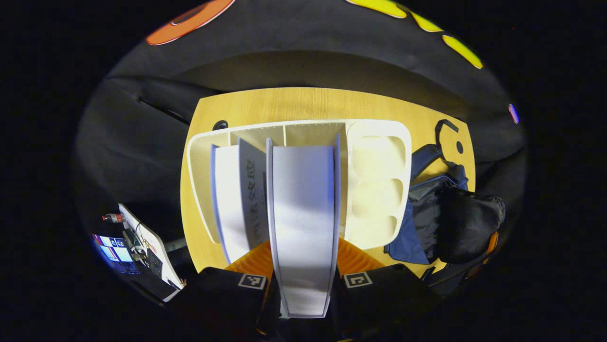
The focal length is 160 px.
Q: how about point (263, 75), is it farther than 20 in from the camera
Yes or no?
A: No.
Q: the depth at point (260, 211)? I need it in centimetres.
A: ~15.0 cm.
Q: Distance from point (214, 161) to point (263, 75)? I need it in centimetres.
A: ~31.6 cm.
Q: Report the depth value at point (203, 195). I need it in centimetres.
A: ~20.5 cm.
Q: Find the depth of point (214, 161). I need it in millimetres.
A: ~120 mm.
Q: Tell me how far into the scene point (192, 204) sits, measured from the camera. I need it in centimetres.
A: ~33.5 cm.
